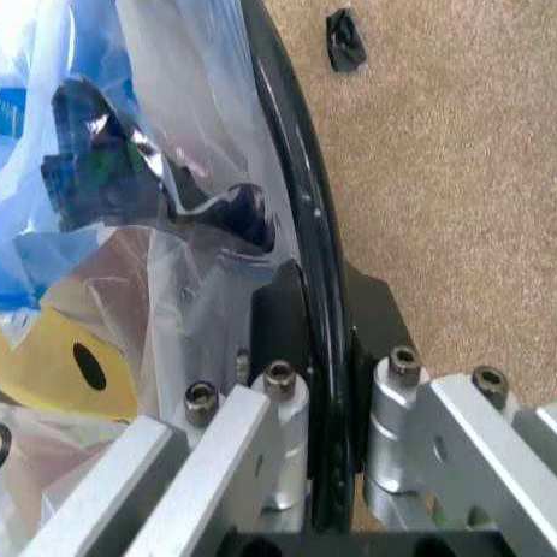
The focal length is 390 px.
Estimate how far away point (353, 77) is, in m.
0.405
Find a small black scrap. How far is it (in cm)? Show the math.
Pixel: (343, 37)
Edges: (327, 47), (360, 36)
Span in pixels = sqrt((360 - 327)**2 + (47 - 36)**2) = 35 px
True span ~ 3.4 cm
Distance from the camera = focal length * true span / span in pixels = 390 * 3.4 / 35 = 37.9 cm
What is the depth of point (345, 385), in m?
0.098
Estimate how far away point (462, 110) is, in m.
0.365
